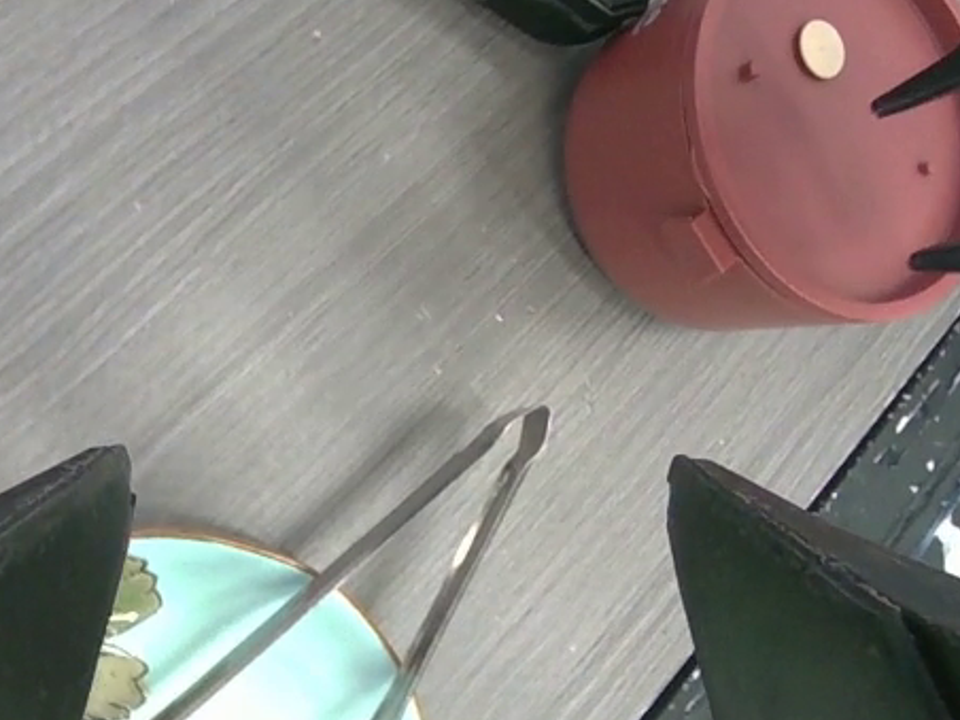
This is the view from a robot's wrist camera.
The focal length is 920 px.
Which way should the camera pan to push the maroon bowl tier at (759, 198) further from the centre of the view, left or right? left
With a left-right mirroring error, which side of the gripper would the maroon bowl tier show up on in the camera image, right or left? left
